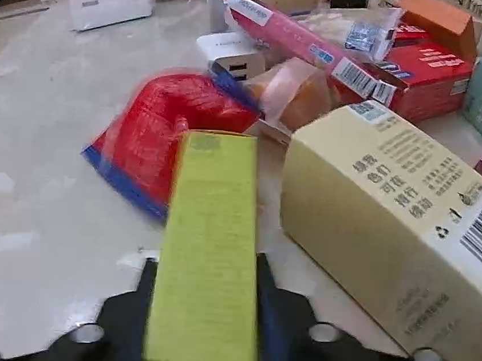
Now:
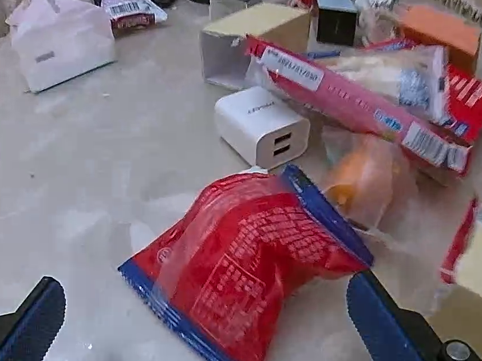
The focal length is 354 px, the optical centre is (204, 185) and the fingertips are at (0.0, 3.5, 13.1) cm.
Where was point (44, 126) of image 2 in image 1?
[76, 53]
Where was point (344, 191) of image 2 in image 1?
[257, 89]
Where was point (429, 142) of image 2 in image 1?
[357, 75]
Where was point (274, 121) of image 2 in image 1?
[233, 53]
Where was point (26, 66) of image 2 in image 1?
[74, 9]
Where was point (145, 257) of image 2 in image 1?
[100, 138]
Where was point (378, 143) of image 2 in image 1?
[303, 65]
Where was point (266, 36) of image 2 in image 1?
out of view
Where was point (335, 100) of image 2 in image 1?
[278, 34]
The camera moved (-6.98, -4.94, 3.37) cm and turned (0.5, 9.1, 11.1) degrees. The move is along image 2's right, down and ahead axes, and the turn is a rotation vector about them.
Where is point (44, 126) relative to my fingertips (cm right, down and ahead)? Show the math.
Same point in image 1: (76, 53)
Lens distortion: too large to triangulate
Depth by eye ~ 25.1 cm
Right of the camera ~ -12.4 cm
Down from the camera ~ -4.5 cm
Offset = (right, down, depth) - fingertips = (-12.4, -4.5, 25.1) - (0.0, 3.5, 13.1) = (-12.4, -8.0, 12.0) cm
Between the fingers? no
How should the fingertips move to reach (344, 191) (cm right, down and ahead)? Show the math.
Same point in image 1: (257, 89)
Lens distortion: small
With the camera's turn undone = (257, 89) rotated by (-0.5, -9.1, -11.1) degrees = (182, 90)
Disparity in x = 182 - 344 = -162 px
Pixels from centre = 182 - 204 = -22 px
Depth = (focal length * move right - pixels from centre * move ahead) / disparity = (354 * (-6.98) - (-22) * 3.37) / (-162) = (-2470.92 - (-74.14)) / (-162) = -2396.78 / (-162) = 14.8 cm
Right of the camera ~ 6.2 cm
Down from the camera ~ 0.3 cm
Offset = (right, down, depth) - fingertips = (6.2, 0.3, 14.8) - (0.0, 3.5, 13.1) = (6.2, -3.2, 1.7) cm
Between the fingers? no
